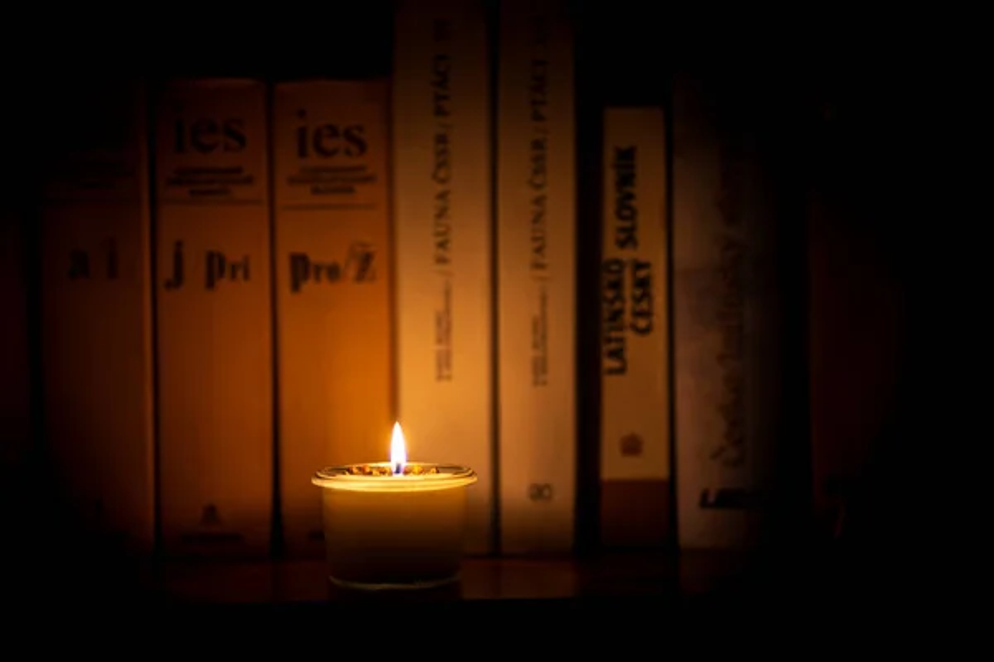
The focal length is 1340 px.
### How much distance separates the camera from the book at 214,316 in metres? Reply in plain English.
From where the picture was taken, the book at 214,316 is about 0.599 metres away.

### Please tell me the depth of the white book spine at 332,288 as seen from the camera. (in metres) Reply in plain English.
The distance from the camera to the white book spine at 332,288 comes out to 0.604 metres.

### So how far is the candle at 395,520 from the white book spine at 332,288 in metres? Reply in plain English.
The candle at 395,520 and the white book spine at 332,288 sit about 0.118 metres from each other.

### I need to know if the candle is closer than 0.35 metres to the camera.
Nope.

### Please report the distance between the lens and point 209,500. (in metres) Reply in plain English.
The camera sees point 209,500 at a depth of 0.597 metres.

### Measure how far the book at 214,316 and point 125,144 are from each other. (in metres) Reply in plain English.
Measured in 3D, the distance from the book at 214,316 to point 125,144 is 0.086 metres.

### Kindly provide the distance between point 209,500 and point 345,211. (in metres) Reply in plain English.
Taking depth into account, point 209,500 and point 345,211 are 0.143 metres apart.

